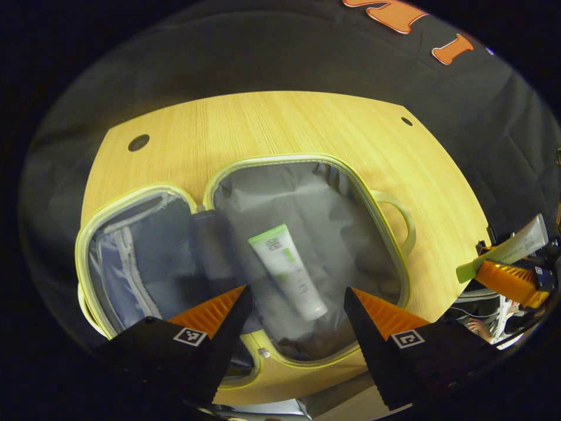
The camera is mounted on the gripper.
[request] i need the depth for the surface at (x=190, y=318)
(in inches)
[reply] 3.5 in
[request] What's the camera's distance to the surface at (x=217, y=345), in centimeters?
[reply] 6.9 cm
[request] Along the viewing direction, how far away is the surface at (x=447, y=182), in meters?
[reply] 0.422 m
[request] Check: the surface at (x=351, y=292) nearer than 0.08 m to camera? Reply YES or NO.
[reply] NO
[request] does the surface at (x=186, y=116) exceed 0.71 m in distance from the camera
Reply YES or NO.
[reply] NO
